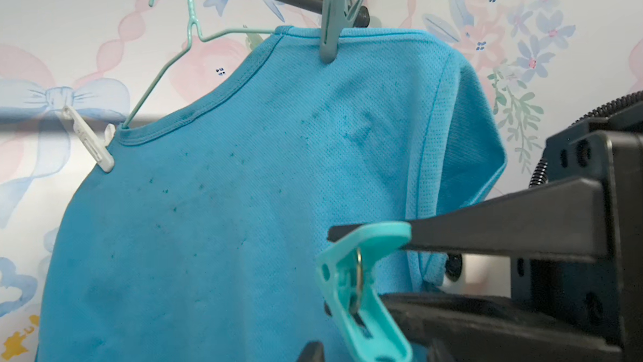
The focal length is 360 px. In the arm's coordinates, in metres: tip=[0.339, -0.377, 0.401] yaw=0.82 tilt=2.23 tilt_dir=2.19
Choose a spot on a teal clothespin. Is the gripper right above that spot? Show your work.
Teal clothespin: pixel (342, 289)
Where the gripper would land: (376, 353)
Error right in the picture: about -0.006 m
Error up in the picture: about 0.002 m
Picture right, in the arm's axes = (cos(yaw), sin(yaw)) = (cos(0.82), sin(0.82)) = (0.682, 0.731)
Picture up, in the arm's axes = (-sin(yaw), cos(yaw)) = (-0.731, 0.682)
Move = error right * picture right + error up * picture up = -0.006 * (0.682, 0.731) + 0.002 * (-0.731, 0.682) = (-0.006, -0.003) m
Goal = tip + move = (0.339, -0.377) + (-0.006, -0.003) = (0.333, -0.380) m
Distance to move = sqrt((-0.006)^2 + (-0.003)^2) = 0.007 m
Lined up (within 0.02 m)? 0.007 < 0.02, so yes
